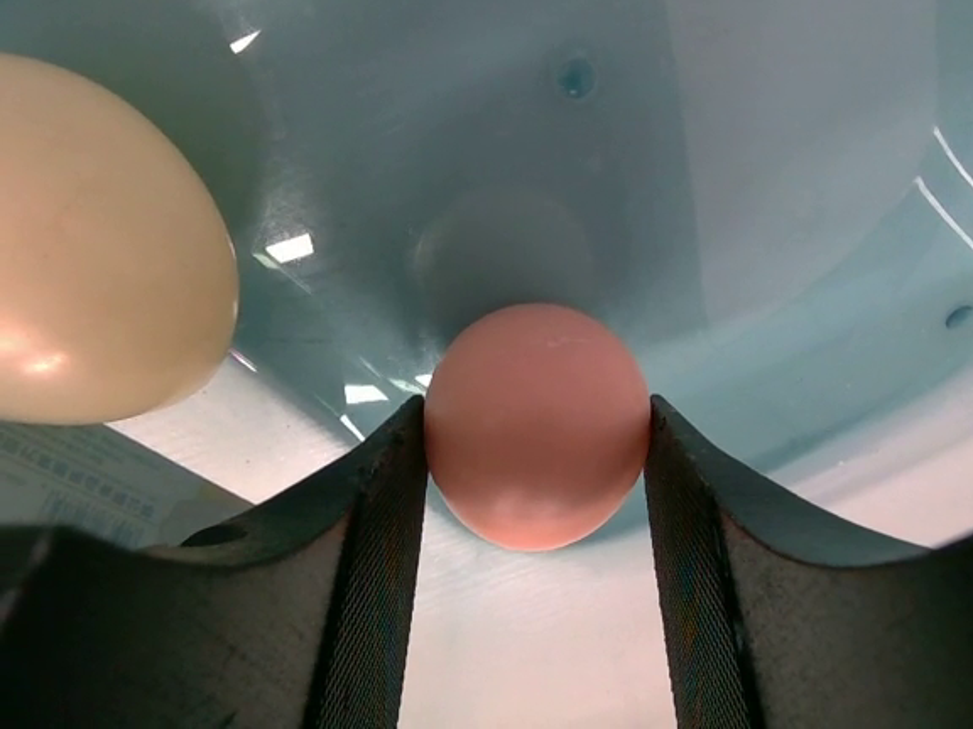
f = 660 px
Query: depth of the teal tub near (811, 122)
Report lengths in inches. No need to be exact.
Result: 5 inches.
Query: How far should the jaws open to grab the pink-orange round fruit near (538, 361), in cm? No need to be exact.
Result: roughly 4 centimeters
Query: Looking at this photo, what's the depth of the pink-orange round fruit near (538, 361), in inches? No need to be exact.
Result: Around 5 inches.
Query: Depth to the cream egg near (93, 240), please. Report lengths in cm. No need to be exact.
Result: Somewhere near 9 centimeters.
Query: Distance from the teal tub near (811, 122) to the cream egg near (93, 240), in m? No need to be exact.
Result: Roughly 0.13 meters.
